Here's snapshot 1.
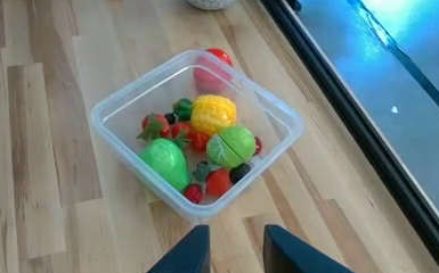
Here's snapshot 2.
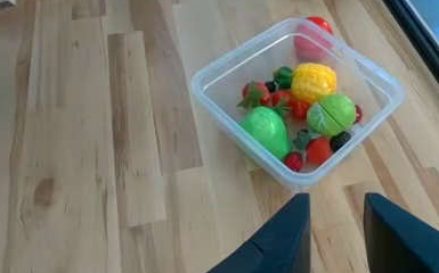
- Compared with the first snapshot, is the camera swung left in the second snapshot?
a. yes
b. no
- a
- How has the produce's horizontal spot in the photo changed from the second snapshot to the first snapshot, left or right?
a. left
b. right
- a
